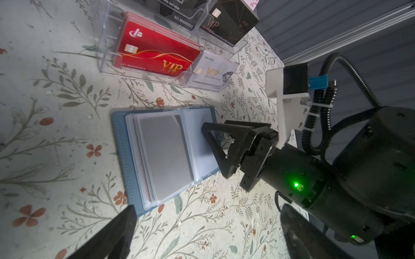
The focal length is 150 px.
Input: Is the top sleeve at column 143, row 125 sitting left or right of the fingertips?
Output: left
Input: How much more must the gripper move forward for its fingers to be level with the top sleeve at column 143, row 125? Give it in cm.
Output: 8.3
